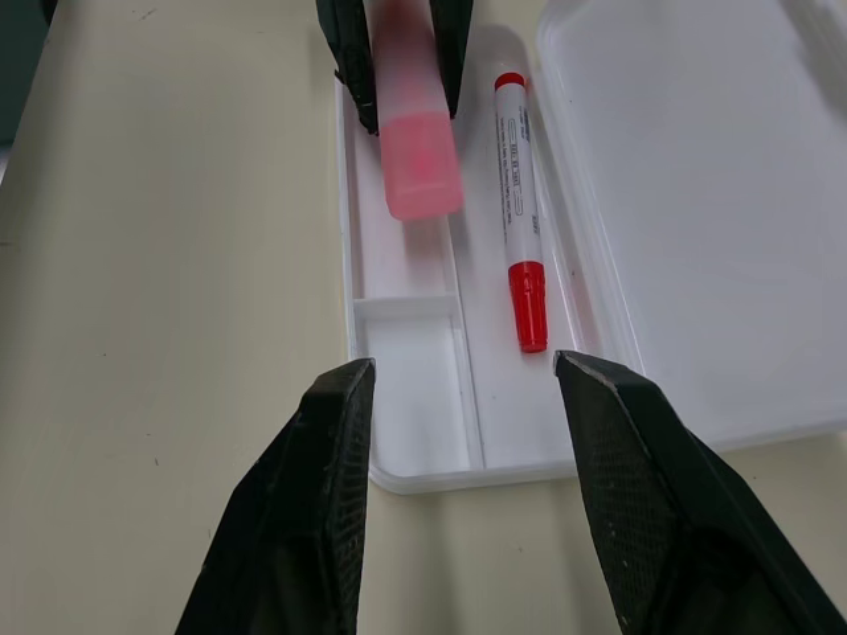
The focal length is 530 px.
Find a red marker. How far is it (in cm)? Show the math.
Location: (522, 228)
Endpoints: (503, 214), (536, 211)
Size in the image = √((536 - 503)² + (214 - 211)²) = 33 px
True size ≈ 1.3 cm
Distance from the camera = focal length × true size / size in the image = 530 × 1.3 / 33 = 20.9 cm
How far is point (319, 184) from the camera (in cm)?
21.6
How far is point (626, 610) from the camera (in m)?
0.073
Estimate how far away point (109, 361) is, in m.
0.187
